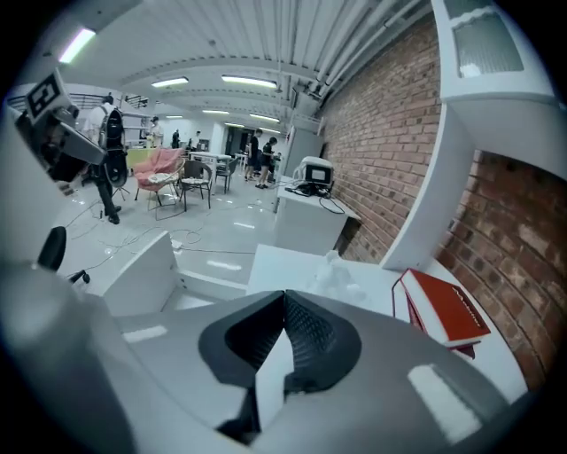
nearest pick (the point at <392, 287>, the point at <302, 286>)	The point at <302, 286>
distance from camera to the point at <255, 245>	148 cm
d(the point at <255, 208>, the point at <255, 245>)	105 cm
